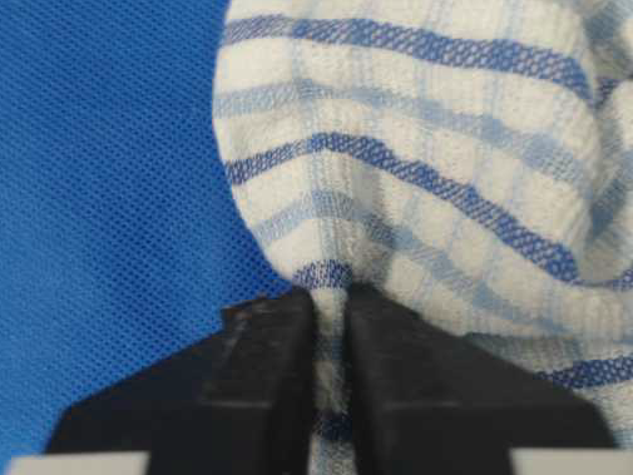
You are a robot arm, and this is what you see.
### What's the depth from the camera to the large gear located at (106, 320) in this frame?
I don't see the large gear anywhere in the frame.

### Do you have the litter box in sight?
nope

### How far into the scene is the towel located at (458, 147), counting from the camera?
6.3 in

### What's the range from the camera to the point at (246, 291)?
6.7 in

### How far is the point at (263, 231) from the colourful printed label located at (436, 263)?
I can't answer that: there isn't a colourful printed label in the photo.

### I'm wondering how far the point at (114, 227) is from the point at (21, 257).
0.8 in

